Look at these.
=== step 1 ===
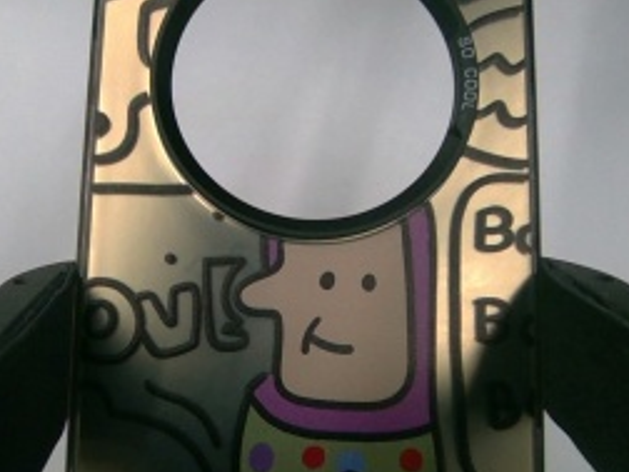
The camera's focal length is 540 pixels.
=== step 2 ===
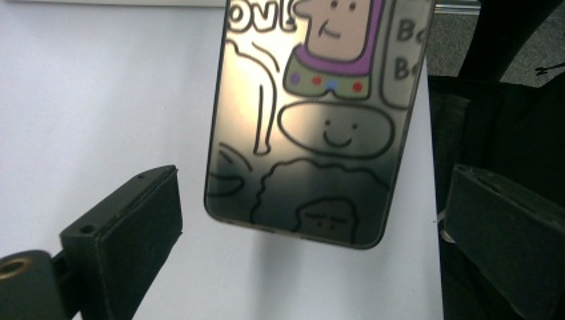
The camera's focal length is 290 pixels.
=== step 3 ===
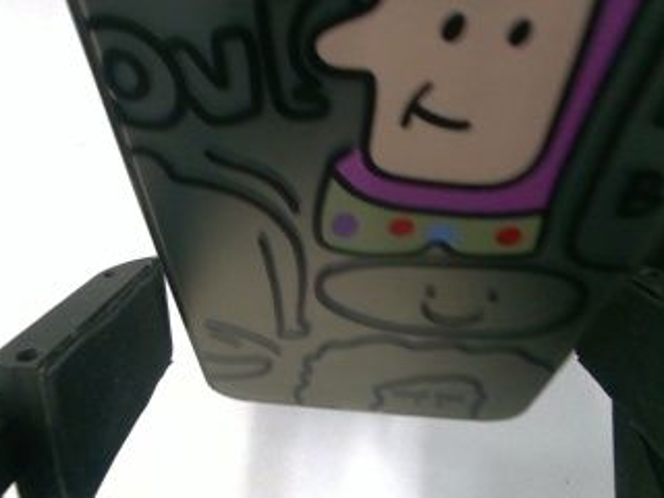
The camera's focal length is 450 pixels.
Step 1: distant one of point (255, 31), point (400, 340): Point (255, 31)
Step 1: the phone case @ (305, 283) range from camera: 0.085 m
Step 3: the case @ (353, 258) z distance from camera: 0.067 m
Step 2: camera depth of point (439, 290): 0.162 m
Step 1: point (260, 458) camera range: 0.080 m
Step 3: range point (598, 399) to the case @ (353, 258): 0.133 m
